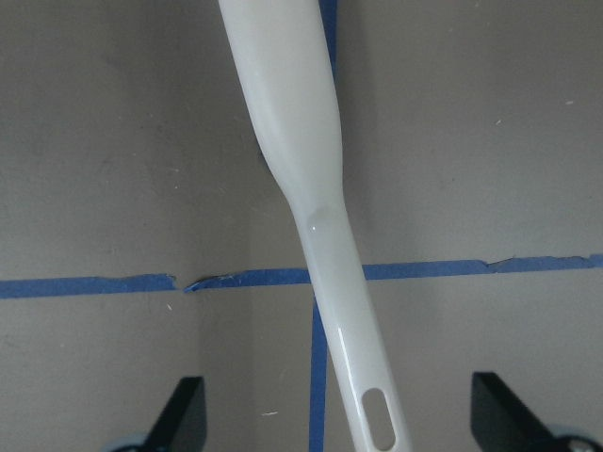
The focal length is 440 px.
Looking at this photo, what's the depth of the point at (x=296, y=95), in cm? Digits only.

17.9

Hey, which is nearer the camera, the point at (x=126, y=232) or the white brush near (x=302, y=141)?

white brush near (x=302, y=141)

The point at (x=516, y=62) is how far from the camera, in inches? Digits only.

9.8

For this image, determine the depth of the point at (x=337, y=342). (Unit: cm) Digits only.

18.7

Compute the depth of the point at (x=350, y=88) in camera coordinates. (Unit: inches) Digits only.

9.3

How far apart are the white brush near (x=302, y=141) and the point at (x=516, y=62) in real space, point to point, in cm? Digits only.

15.1

